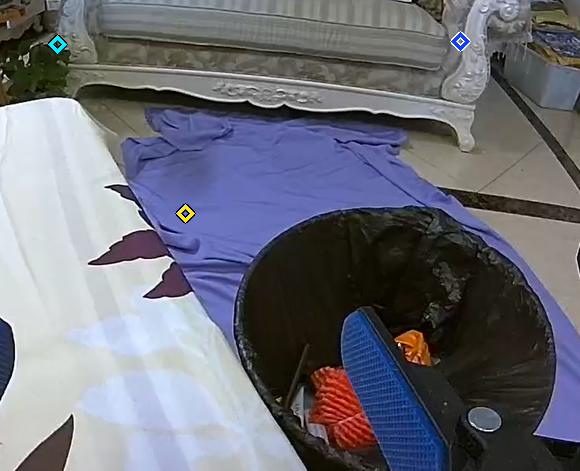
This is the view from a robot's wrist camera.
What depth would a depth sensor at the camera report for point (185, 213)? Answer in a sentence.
It's about 1.29 m away.
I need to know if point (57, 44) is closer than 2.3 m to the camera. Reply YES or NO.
YES.
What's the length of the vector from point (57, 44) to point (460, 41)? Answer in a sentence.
I get 1.49 m.
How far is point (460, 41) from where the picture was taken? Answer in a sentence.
It's 1.57 m away.
